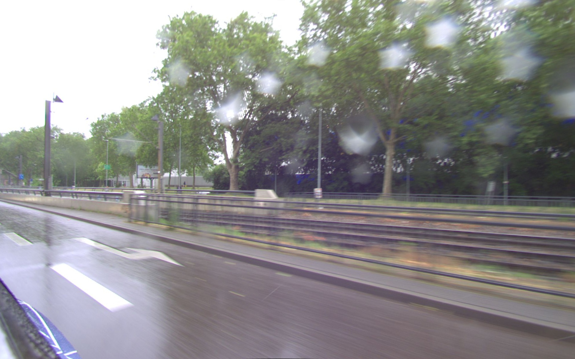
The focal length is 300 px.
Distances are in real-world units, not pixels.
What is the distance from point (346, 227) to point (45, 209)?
17.5 metres

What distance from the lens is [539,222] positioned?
10.8 metres

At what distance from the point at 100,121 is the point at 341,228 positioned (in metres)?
76.0

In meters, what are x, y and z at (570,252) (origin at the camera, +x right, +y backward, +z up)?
(6.92, -7.20, -1.75)

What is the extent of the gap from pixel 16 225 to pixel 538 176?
37.7 metres

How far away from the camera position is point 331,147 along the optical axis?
44.5 meters

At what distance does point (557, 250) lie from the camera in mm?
7586

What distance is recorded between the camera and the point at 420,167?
32624 millimetres

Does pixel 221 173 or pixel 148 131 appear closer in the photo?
pixel 148 131

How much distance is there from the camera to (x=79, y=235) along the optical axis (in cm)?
877

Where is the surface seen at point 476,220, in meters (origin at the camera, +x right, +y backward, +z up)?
(7.47, -11.56, -1.58)

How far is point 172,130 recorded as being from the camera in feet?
146

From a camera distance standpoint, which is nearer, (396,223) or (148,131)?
(396,223)

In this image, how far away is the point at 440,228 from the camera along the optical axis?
10.7m

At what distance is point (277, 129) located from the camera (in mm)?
37333

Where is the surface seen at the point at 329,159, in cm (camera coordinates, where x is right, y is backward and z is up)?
(658, -4190, 259)

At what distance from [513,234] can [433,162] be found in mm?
29710

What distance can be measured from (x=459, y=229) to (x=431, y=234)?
91.6 inches

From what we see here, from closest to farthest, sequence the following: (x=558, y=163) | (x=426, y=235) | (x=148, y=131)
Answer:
(x=426, y=235), (x=558, y=163), (x=148, y=131)

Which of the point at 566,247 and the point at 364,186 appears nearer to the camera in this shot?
the point at 566,247

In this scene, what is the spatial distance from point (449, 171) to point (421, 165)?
9.38 metres

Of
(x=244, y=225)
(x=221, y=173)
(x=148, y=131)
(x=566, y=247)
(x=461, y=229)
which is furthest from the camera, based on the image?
(x=221, y=173)

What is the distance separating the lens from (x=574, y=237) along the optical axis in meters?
8.61
